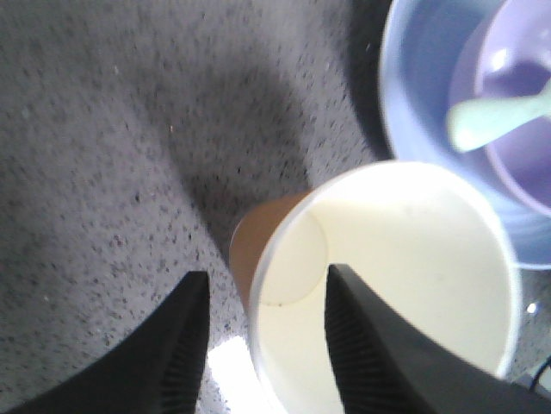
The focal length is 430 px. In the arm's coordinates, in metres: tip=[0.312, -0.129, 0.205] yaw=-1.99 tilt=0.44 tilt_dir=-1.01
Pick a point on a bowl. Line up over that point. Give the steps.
Bowl: pixel (427, 32)
Going straight down, the gripper lands at: (266, 290)
Error right in the picture ≈ 0.120 m
Error up in the picture ≈ 0.115 m
Picture right, in the arm's axes = (cos(yaw), sin(yaw)) = (cos(-1.99), sin(-1.99)) = (-0.407, -0.913)
Picture up, in the arm's axes = (-sin(yaw), cos(yaw)) = (0.913, -0.407)
Move = error right × picture right + error up × picture up = 0.120 × (-0.407, -0.913) + 0.115 × (0.913, -0.407) = (0.056, -0.156) m
Target = tip + move = (0.312, -0.129) + (0.056, -0.156) = (0.368, -0.285) m
Length of the move = √(0.056² + (-0.156)²) = 0.166 m
Already lined up (within 0.02 m)? 0.166 ≥ 0.02, so no
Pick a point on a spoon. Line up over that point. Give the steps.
Spoon: pixel (477, 121)
Going straight down, the gripper lands at: (266, 290)
Error right in the picture ≈ 0.104 m
Error up in the picture ≈ 0.057 m
Picture right, in the arm's axes = (cos(yaw), sin(yaw)) = (cos(-1.99), sin(-1.99)) = (-0.407, -0.913)
Picture up, in the arm's axes = (-sin(yaw), cos(yaw)) = (0.913, -0.407)
Move = error right × picture right + error up × picture up = 0.104 × (-0.407, -0.913) + 0.057 × (0.913, -0.407) = (0.010, -0.118) m
Target = tip + move = (0.312, -0.129) + (0.010, -0.118) = (0.322, -0.247) m
Length of the move = √(0.010² + (-0.118)²) = 0.118 m
Already lined up (within 0.02 m)? 0.118 ≥ 0.02, so no
